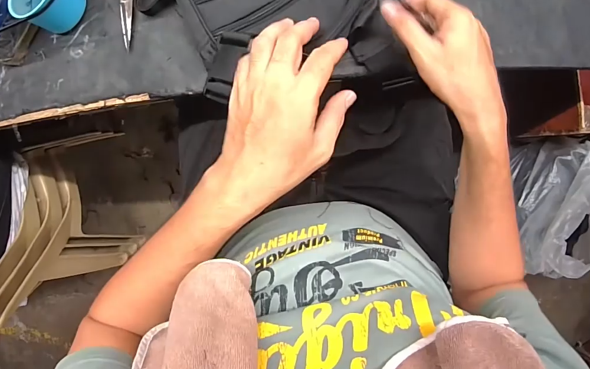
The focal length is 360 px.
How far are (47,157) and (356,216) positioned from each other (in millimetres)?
727

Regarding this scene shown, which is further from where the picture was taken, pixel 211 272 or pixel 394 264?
pixel 394 264

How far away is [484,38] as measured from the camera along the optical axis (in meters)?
0.290

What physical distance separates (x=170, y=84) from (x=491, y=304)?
1.402ft

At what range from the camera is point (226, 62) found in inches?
13.56

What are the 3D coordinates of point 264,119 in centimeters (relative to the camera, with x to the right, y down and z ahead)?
(-2.4, -5.2, 28.7)

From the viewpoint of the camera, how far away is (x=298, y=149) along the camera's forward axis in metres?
0.296

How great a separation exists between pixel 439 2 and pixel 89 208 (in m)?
1.347

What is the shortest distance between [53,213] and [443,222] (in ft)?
2.566

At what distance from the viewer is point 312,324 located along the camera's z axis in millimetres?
269

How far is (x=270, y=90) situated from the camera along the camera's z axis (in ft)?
0.943

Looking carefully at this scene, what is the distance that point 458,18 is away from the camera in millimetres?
278

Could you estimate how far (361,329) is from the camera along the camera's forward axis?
0.848ft

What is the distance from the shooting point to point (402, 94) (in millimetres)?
445

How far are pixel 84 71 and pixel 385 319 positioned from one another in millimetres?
417

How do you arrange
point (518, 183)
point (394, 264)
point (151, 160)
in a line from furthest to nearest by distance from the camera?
point (151, 160), point (518, 183), point (394, 264)

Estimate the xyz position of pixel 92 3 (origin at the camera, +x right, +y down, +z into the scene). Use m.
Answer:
(-0.253, -0.225, 0.360)

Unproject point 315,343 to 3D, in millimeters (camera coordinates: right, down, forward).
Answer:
(17, 120, 254)

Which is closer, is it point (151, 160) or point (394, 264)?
point (394, 264)

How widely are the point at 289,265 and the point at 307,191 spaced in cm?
17.6

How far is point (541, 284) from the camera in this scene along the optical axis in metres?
1.240

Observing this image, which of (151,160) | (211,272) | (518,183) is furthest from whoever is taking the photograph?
(151,160)
